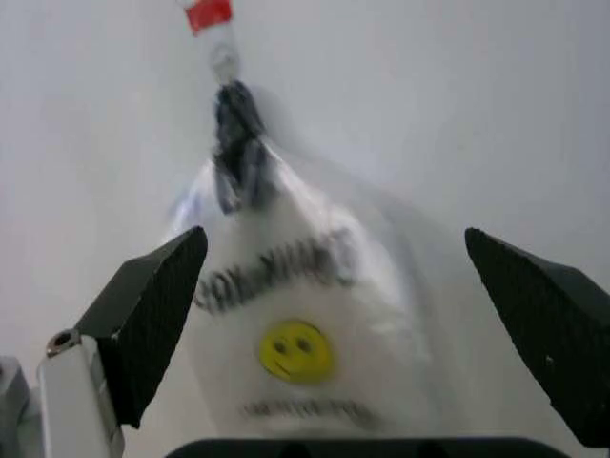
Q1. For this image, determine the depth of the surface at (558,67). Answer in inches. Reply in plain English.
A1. 10.9 inches, roughly.

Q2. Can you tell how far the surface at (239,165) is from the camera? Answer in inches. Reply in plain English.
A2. 13.8 inches from the camera.

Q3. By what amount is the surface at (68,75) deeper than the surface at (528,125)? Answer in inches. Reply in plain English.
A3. Close to 5.9 inches.

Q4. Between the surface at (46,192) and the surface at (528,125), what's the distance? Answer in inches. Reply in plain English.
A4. Best guess: 27.0 inches.

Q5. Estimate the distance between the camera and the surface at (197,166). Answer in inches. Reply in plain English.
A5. Approximately 16.2 inches.

